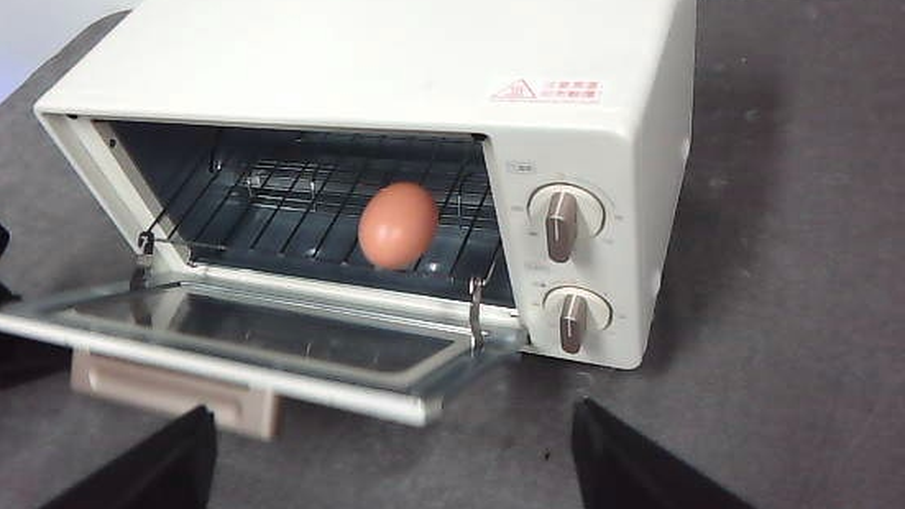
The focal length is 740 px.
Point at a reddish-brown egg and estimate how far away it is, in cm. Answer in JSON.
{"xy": [396, 224], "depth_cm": 41.8}
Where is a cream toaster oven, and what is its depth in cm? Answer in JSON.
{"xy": [429, 22], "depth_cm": 40.6}
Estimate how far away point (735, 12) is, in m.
0.69
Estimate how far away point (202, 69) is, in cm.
43.1
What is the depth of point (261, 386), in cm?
37.8
